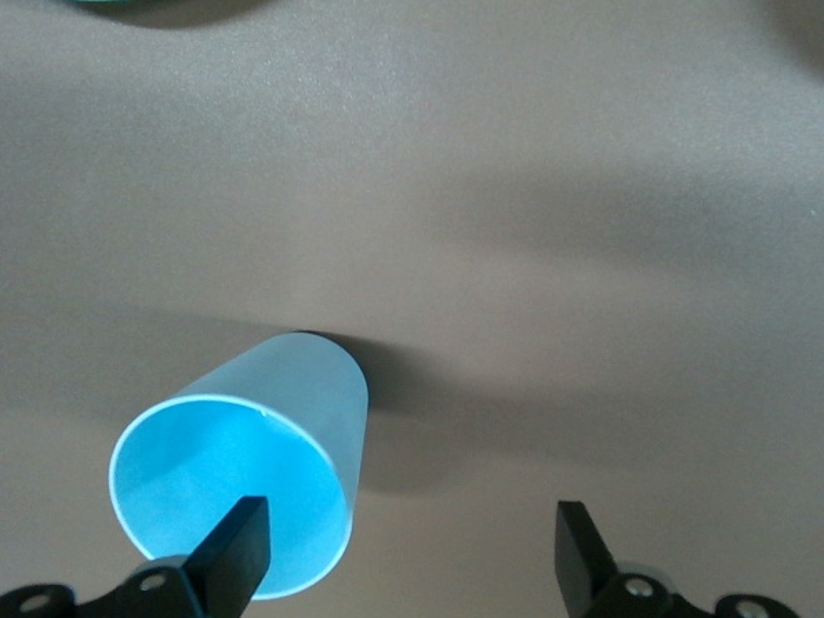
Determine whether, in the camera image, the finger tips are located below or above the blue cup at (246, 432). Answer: Below.
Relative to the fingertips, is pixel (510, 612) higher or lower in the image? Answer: Lower.
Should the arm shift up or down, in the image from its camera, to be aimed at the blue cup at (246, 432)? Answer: Up.
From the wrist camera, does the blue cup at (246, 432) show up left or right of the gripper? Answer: Left.
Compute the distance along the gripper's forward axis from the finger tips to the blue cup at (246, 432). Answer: 7.4cm.
